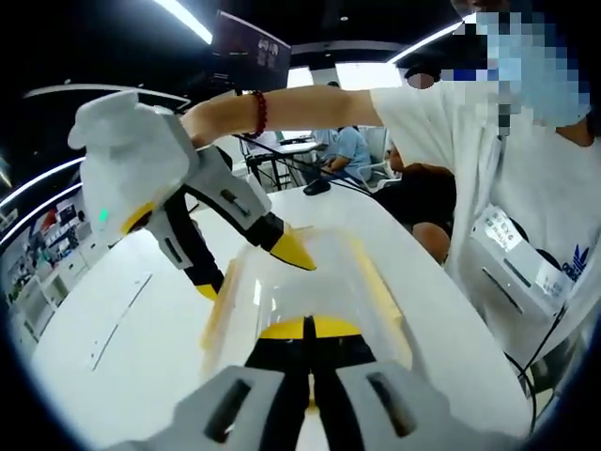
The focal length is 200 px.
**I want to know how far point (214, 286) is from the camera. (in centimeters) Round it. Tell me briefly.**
The distance between the lens and point (214, 286) is 18 centimeters.

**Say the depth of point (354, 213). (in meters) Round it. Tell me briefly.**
The estimated depth of point (354, 213) from the camera is 0.45 meters.

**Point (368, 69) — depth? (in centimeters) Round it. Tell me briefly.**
Relative to the camera, point (368, 69) sits at a depth of 354 centimeters.

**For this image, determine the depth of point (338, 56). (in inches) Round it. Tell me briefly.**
The z-distance from the camera to point (338, 56) is 130 inches.

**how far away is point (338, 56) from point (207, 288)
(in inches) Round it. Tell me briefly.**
The distance separating point (207, 288) and point (338, 56) is roughly 200 inches.

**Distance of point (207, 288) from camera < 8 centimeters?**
Nope

